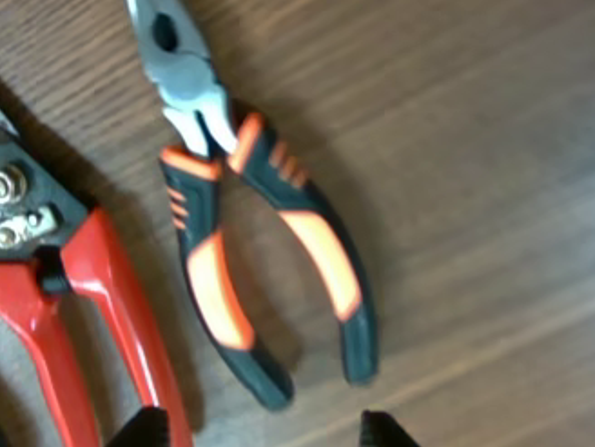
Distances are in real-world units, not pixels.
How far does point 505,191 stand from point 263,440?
12.0 centimetres

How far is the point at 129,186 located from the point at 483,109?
4.40 inches

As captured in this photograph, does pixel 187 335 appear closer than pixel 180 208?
No

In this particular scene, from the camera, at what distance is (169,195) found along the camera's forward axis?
0.617 ft

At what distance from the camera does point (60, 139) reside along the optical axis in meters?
0.184

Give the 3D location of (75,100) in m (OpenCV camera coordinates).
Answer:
(-0.070, -0.038, 0.180)

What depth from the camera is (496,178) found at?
182 mm

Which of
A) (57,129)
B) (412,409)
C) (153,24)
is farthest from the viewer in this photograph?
(412,409)

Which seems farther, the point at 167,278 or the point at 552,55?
the point at 167,278

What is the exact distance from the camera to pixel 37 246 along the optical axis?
18.5 cm

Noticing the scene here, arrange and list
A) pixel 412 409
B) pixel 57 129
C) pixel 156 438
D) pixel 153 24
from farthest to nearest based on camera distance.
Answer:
1. pixel 412 409
2. pixel 57 129
3. pixel 153 24
4. pixel 156 438

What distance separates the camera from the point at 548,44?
0.171 meters

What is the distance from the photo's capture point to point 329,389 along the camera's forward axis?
8.11 inches

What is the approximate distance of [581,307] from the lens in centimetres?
19.3

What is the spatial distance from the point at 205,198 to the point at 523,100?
0.097 meters

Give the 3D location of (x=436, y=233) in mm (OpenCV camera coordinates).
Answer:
(43, 3, 188)

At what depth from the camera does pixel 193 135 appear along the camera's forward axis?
0.550ft

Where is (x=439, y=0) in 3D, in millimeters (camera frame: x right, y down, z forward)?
(40, -63, 168)

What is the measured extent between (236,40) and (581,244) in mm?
123

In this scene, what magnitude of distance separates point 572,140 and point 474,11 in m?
0.048

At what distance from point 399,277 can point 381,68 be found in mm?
66

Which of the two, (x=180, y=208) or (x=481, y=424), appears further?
(x=481, y=424)

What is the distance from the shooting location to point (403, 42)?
0.564 feet
